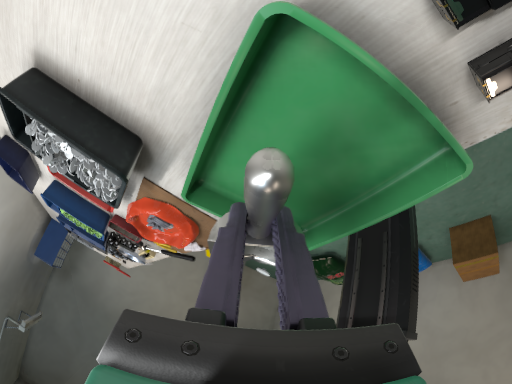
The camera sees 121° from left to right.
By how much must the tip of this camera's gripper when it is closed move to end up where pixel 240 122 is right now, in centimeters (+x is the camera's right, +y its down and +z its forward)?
(-1.7, -8.0, 5.2)

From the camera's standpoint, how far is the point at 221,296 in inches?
3.12

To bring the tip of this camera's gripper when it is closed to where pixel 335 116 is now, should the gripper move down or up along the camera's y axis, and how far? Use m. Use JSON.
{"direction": "up", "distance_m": 0.078}

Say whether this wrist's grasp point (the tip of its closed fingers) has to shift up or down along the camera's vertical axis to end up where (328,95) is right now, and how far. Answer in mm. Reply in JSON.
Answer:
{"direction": "up", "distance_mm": 90}

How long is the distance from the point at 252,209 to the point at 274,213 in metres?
0.01

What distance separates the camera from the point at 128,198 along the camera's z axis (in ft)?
1.53

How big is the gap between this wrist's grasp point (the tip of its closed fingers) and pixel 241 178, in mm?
132

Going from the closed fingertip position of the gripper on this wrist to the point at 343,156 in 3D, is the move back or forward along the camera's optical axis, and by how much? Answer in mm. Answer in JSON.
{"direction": "forward", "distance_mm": 52}

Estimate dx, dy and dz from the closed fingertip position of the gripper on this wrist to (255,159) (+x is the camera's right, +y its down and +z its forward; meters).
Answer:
(-0.003, -0.029, -0.071)

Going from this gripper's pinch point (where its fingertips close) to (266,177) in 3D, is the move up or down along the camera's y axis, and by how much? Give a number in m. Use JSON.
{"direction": "up", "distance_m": 0.022}

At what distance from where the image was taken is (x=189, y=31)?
0.504ft

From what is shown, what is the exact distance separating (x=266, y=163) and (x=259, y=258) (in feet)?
0.72

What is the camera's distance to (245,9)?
0.434 ft

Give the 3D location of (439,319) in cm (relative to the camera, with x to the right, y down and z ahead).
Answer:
(168.2, 116.9, 156.5)

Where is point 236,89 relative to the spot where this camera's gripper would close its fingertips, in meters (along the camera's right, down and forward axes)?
(-0.018, -0.096, 0.011)

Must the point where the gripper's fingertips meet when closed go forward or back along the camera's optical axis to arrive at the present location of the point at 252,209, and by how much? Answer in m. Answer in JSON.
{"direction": "back", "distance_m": 0.049}

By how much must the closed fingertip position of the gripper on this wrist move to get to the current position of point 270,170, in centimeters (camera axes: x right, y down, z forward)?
(0.2, -2.4, -7.5)

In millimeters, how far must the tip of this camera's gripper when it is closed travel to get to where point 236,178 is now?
136

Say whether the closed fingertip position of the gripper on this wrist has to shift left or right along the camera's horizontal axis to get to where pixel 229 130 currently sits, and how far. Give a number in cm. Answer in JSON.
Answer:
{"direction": "left", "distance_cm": 2.9}
